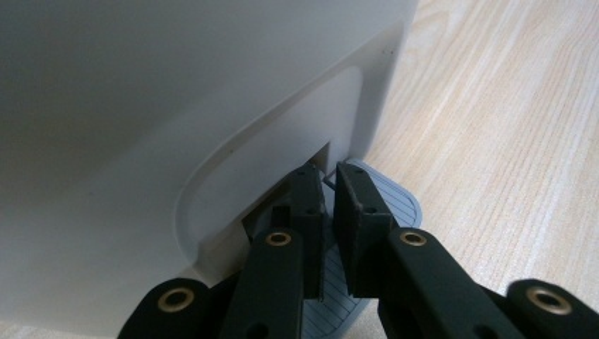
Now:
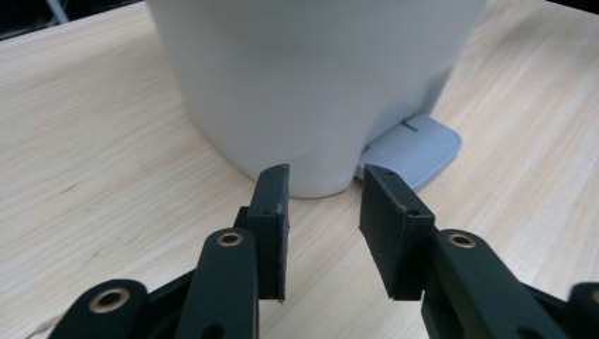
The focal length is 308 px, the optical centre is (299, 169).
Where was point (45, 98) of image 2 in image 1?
out of view
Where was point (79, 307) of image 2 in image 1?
on the gripper
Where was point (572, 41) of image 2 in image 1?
out of view
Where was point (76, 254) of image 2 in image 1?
out of view
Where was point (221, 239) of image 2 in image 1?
on the gripper
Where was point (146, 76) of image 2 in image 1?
out of view
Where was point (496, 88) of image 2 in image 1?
[481, 61]
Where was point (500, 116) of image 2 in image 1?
[495, 109]
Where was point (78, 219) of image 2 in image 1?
out of view
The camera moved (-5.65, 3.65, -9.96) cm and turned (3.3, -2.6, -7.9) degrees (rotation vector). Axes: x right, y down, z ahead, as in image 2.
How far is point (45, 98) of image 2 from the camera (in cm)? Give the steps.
Match in image 1: out of view, so can't triangulate
Depth ~ 26.7 cm
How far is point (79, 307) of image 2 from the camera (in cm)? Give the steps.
Match in image 1: it moves with the camera, so can't triangulate
Depth ~ 5.3 cm
